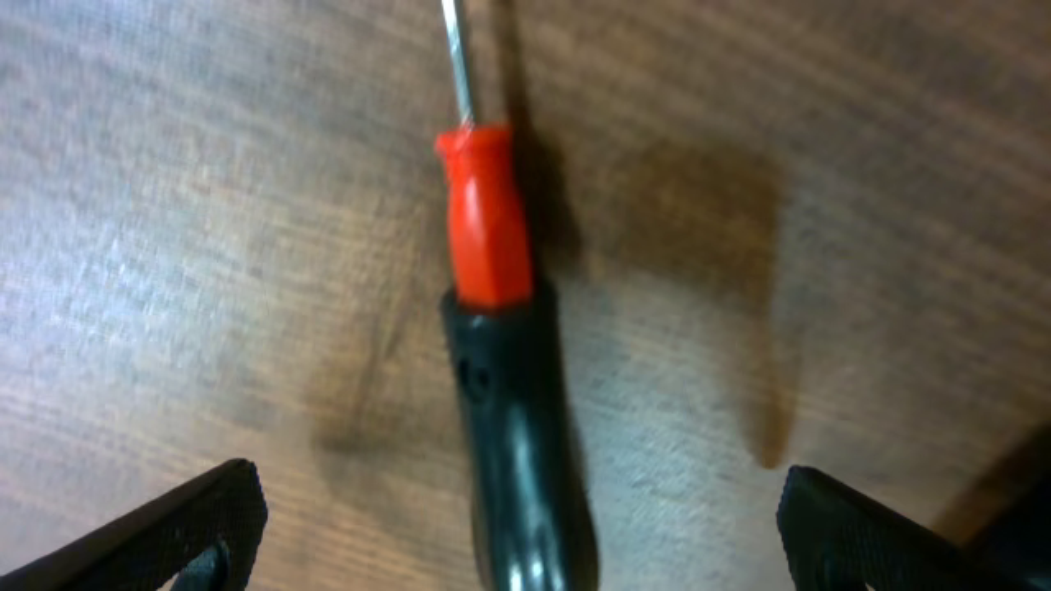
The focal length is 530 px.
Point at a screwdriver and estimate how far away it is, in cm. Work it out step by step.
Position in the image: (531, 522)
Endpoints: (442, 304), (552, 289)
Size in pixels = sqrt((552 - 442)^2 + (304 - 289)^2) = 111 px
True size: about 1.7 cm
Depth = focal length * true size / size in pixels = 530 * 1.7 / 111 = 8.1 cm
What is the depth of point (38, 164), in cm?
8.5
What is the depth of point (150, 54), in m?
0.08
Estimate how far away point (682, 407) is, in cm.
9.9
